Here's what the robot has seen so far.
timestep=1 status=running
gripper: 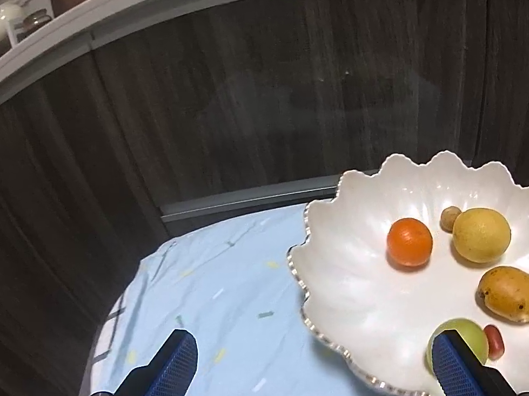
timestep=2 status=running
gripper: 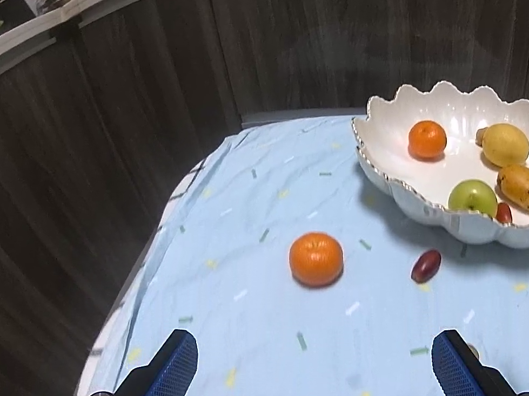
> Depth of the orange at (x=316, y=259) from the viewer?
roughly 26.4 centimeters
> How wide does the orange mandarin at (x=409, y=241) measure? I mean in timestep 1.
roughly 4.4 centimeters
